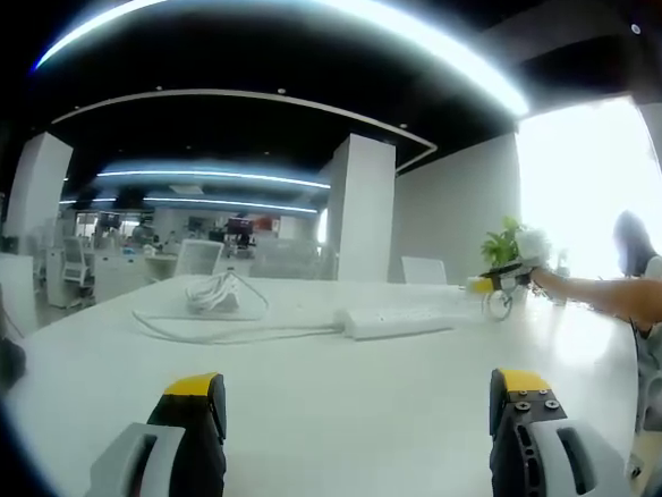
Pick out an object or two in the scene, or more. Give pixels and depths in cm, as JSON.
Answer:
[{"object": "white coil", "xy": [215, 295], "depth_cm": 38.1}, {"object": "long white power strip", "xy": [399, 320], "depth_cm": 34.0}, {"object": "white desk", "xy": [319, 411], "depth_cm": 14.9}, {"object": "potted green plant", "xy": [502, 245], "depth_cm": 81.9}]

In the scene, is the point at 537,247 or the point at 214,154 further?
the point at 214,154

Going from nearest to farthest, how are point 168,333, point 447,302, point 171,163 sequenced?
point 168,333 < point 447,302 < point 171,163

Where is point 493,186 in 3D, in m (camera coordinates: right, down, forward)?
(1.704, -0.693, 2.064)

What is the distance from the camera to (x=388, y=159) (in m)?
3.01

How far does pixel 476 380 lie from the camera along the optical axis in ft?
0.60

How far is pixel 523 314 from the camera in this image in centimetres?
46.4

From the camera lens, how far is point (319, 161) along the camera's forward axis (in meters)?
3.78

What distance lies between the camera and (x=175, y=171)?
140.00 inches

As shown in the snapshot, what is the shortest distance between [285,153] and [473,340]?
386.0 cm

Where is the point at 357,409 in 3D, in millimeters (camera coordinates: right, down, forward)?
(18, 123, 155)

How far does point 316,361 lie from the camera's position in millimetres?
241

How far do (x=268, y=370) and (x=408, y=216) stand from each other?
345.2cm

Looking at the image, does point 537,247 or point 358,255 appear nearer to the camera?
point 537,247

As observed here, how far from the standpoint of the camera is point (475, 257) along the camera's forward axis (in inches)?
88.42

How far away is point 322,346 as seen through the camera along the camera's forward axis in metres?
0.28

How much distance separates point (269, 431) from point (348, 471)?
5.9 cm

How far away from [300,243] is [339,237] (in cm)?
161.8
